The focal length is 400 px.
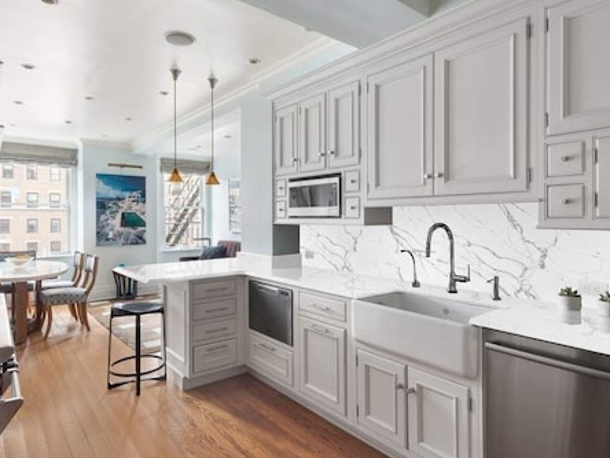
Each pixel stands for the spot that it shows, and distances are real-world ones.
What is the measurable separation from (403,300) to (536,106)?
1.32 m

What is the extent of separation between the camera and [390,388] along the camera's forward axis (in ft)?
7.33

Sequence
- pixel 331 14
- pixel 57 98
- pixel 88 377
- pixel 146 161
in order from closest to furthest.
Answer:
pixel 331 14, pixel 88 377, pixel 57 98, pixel 146 161

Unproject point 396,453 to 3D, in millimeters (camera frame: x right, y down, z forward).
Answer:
(502, 1233, 2276)

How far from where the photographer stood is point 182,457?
2.33 m

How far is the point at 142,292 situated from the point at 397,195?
5.86 meters

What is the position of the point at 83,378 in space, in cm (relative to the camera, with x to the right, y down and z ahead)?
(-189, 127, 341)

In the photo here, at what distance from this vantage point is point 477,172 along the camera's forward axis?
2.13 m

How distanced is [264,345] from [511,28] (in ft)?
8.63

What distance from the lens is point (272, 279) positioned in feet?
9.98

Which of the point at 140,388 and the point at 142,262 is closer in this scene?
the point at 140,388

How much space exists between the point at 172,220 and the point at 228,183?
1.30 meters

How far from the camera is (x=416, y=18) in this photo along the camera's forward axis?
2393 mm

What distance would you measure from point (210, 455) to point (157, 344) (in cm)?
219

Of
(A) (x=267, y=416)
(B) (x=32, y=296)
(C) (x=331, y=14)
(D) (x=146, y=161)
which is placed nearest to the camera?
(C) (x=331, y=14)

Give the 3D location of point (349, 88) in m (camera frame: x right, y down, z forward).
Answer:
(0.32, -1.00, 2.85)

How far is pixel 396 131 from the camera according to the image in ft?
8.38

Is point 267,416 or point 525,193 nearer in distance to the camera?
point 525,193

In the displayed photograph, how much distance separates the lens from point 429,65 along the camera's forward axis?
2.33 m

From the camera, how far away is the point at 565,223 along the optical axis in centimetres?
184

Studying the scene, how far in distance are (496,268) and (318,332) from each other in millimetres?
1164

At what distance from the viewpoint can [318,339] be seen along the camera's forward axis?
270 cm

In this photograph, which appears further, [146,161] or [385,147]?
[146,161]
